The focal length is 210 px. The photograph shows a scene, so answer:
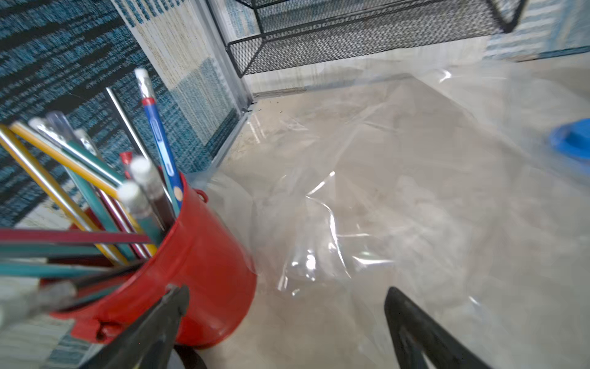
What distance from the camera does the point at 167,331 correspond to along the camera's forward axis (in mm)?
84

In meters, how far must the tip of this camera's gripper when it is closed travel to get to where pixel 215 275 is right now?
0.072

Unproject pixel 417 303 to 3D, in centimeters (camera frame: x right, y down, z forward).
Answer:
(9.6, 8.7, 15.6)

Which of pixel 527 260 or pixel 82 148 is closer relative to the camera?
pixel 82 148

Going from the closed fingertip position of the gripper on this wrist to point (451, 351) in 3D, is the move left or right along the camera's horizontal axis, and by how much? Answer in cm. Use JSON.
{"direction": "right", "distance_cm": 4.9}

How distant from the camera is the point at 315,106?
0.376 meters

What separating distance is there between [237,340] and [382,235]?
154 millimetres

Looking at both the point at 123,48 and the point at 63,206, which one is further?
the point at 123,48

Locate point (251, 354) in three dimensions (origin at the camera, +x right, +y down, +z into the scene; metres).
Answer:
(-0.031, 0.130, 0.166)

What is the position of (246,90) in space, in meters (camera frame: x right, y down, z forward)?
(-0.102, -0.199, 0.486)

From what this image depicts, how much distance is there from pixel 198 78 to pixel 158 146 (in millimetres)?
305

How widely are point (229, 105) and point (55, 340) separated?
0.399 m

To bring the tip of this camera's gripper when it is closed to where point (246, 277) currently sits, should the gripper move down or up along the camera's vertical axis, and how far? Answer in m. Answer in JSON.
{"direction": "down", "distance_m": 0.029}

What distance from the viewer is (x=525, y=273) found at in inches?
5.87

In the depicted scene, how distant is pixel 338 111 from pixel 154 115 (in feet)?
0.932

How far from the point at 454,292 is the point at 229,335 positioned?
182 mm

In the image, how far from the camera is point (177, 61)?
0.340m

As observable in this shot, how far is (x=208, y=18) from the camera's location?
1.251ft

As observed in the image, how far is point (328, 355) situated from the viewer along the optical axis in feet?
0.499

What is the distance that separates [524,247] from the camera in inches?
6.25

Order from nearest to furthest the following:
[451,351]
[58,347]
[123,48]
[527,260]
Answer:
[451,351], [527,260], [58,347], [123,48]

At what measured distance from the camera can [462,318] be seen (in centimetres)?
14.4

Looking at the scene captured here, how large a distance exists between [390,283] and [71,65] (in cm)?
38.3

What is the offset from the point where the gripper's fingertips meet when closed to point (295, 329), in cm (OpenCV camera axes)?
(0.4, 6.3, 7.3)

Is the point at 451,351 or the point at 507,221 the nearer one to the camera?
the point at 451,351

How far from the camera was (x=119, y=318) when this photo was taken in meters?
0.105

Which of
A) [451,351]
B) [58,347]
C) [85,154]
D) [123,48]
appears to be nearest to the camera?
[451,351]
